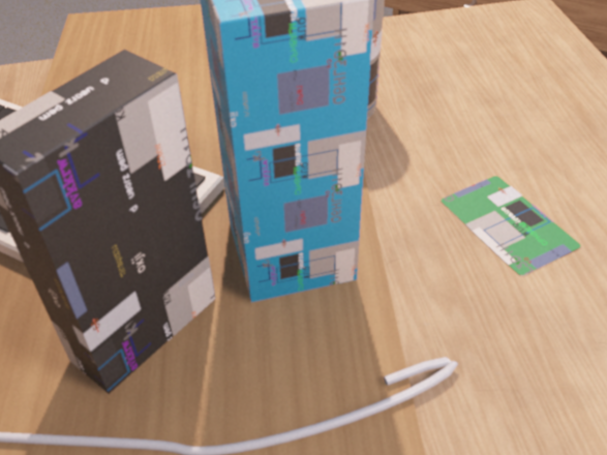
How far is the box located at 104,211 from where the picture was taken?
Answer: About 322 mm.
Which one is less deep in the scene, the point at 217,59 or the card located at 510,224?
Answer: The point at 217,59.
What's the camera depth reading for the point at 11,119?
Answer: About 296 mm.
